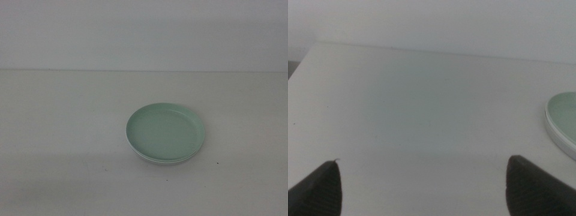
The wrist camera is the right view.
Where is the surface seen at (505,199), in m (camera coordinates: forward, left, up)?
(0.323, -0.084, -0.106)

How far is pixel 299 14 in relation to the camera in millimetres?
556

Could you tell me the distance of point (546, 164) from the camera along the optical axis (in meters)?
0.380

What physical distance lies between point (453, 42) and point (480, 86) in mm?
144

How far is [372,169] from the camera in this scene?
329 millimetres

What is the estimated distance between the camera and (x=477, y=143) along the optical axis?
1.292 feet

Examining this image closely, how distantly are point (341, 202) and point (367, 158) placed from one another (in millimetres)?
232

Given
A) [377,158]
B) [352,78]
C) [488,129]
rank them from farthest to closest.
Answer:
1. [352,78]
2. [488,129]
3. [377,158]

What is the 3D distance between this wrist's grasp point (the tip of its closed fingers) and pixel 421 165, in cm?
23.1

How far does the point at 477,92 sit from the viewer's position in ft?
1.650

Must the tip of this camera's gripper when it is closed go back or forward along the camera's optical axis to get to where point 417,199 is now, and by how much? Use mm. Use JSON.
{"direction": "forward", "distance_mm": 186}

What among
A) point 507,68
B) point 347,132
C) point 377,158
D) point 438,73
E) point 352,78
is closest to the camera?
point 377,158

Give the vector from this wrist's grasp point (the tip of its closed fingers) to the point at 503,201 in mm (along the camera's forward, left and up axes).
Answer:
(202, -85, -77)

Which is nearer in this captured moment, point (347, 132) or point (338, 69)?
point (347, 132)

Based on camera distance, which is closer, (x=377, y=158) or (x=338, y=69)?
(x=377, y=158)

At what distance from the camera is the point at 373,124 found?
0.394 meters

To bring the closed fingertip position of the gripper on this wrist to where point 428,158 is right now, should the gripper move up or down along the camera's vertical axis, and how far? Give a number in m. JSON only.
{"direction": "down", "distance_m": 0.035}

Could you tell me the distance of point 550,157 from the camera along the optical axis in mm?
393

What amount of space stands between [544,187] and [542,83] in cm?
51.5

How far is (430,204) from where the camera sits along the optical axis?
0.303 meters

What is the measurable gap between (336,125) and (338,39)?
0.928ft

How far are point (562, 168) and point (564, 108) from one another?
0.152 metres

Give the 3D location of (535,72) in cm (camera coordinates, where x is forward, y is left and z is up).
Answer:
(59.9, -22.0, 7.5)

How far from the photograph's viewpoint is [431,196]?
1.024 ft

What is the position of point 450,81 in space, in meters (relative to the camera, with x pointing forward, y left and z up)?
(0.522, -0.035, 0.051)

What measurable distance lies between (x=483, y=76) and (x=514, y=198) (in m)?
0.461
